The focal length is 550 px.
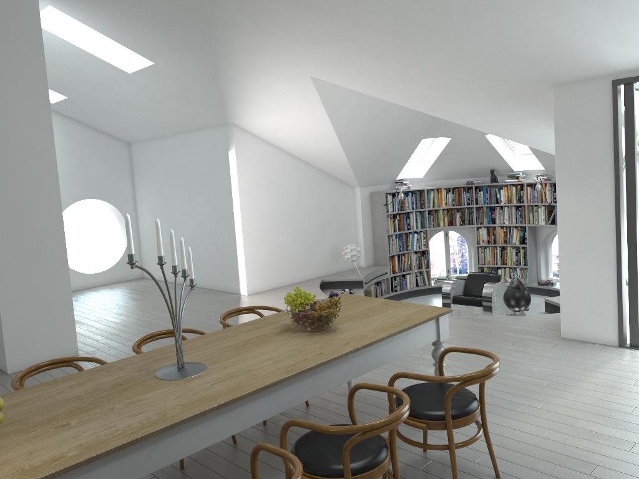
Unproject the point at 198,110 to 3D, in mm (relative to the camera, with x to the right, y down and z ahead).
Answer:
(-1748, -1635, 8009)

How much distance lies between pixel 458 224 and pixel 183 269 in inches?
327

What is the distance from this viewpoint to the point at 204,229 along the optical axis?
9096mm

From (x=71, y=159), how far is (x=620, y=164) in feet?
28.5

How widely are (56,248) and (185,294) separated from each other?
324cm

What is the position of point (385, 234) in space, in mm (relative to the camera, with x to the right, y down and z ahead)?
(1212, 206, 10089)

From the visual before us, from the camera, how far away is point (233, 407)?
8.33 feet

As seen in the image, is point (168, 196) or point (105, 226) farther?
point (105, 226)

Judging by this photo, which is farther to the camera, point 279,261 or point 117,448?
point 279,261

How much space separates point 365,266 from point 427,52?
558 cm

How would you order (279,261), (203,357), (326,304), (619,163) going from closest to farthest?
(203,357)
(326,304)
(619,163)
(279,261)

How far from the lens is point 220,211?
28.6 ft

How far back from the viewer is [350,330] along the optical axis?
11.2ft

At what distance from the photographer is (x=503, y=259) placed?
10.4m

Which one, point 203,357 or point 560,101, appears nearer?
point 203,357

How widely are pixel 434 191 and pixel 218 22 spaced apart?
20.2ft

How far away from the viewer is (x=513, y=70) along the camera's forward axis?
514 centimetres

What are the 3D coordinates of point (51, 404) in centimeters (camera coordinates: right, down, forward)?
(-125, 84, 257)

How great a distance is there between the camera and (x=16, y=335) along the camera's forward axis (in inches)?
221

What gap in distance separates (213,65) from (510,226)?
6622 millimetres

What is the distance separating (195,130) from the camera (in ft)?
29.4

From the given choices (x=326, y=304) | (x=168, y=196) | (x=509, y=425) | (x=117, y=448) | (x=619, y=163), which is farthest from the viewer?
(x=168, y=196)

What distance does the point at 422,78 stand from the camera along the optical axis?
566 centimetres
